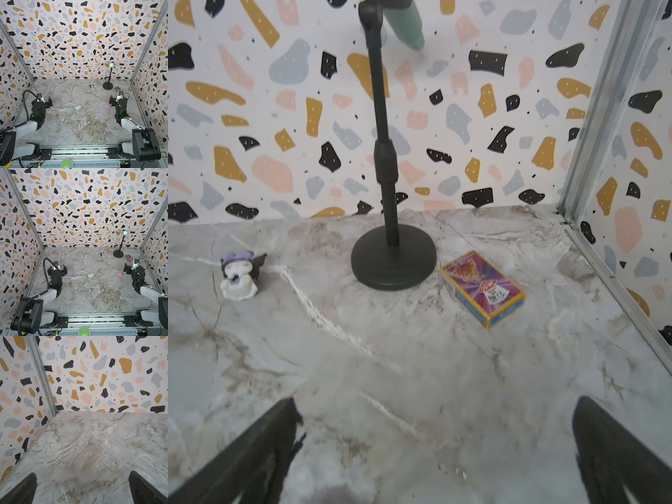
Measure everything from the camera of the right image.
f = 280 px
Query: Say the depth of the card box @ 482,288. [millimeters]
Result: 322mm.
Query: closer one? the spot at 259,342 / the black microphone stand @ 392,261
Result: The spot at 259,342.
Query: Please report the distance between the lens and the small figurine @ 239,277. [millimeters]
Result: 333mm.
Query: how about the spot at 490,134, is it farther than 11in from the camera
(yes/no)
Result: Yes.
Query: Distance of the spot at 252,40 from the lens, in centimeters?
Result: 34.9cm.
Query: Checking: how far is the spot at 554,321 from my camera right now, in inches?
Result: 12.1in.
